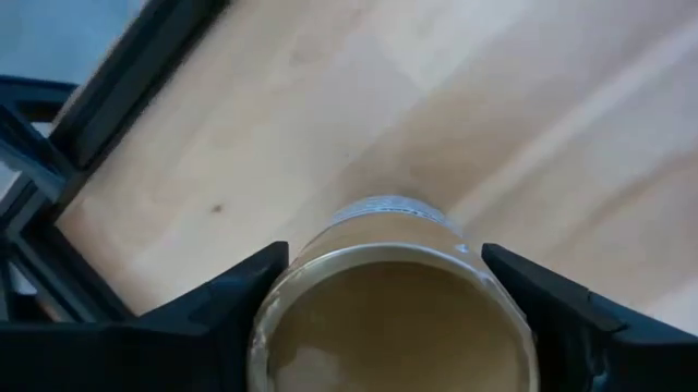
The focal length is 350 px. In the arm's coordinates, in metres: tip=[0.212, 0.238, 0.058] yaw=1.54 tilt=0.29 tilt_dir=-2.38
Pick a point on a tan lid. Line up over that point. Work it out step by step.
Tan lid: pixel (390, 315)
Going straight down, the gripper lands at: (384, 261)
Gap right in the image ≈ 0.004 m
Gap up in the image ≈ -0.004 m
Image right, in the arm's axes = (cos(yaw), sin(yaw)) = (cos(1.54), sin(1.54)) = (0.031, 1.000)
Image up, in the arm's axes = (-sin(yaw), cos(yaw)) = (-1.000, 0.031)
Move = gap right · image right + gap up · image up = 0.004 · (0.031, 1.000) + (-0.004) · (-1.000, 0.031) = (0.004, 0.004) m
Goal = tip + move = (0.212, 0.238) + (0.004, 0.004) = (0.216, 0.242) m
Distance to move = √(0.004² + 0.004²) = 0.006 m
Lined up before moving (within 0.02 m)? 0.006 < 0.02, so yes
